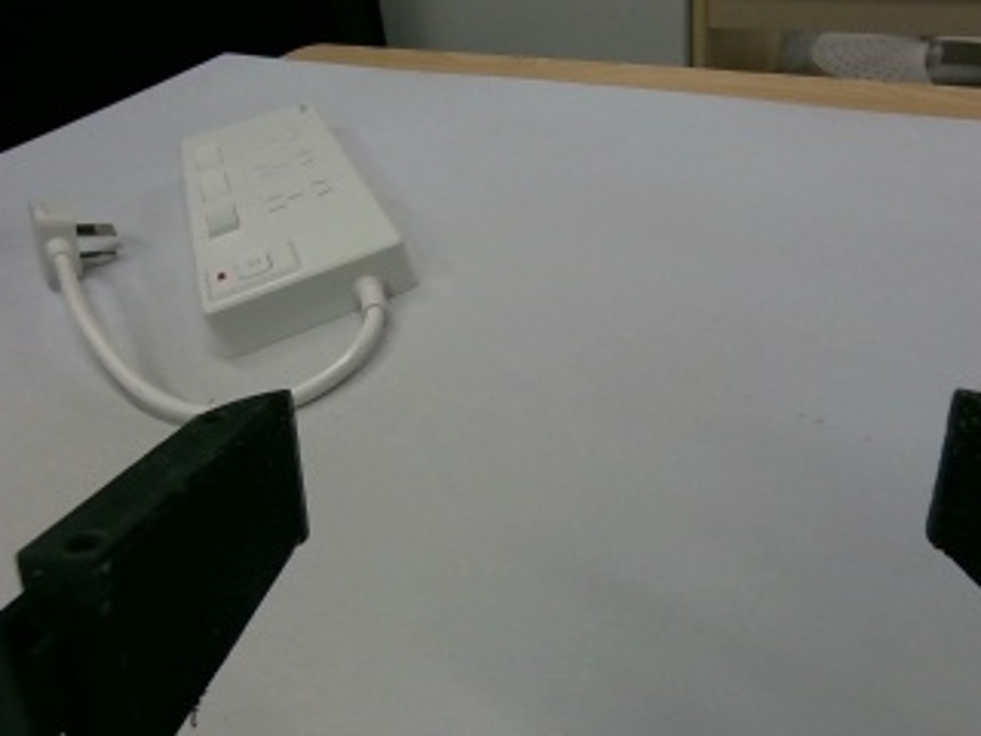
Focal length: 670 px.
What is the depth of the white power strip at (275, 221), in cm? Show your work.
Physical size ≈ 8.3 cm
Edge pixels: (194, 253), (366, 187)
Apparent size = sqrt((366 - 194)^2 + (253 - 187)^2) = 184 px
Distance from the camera = focal length * physical size / apparent size = 670 * 8.3 / 184 = 30.2 cm
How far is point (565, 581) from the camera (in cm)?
18.0
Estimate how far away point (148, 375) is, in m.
0.28
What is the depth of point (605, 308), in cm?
26.7
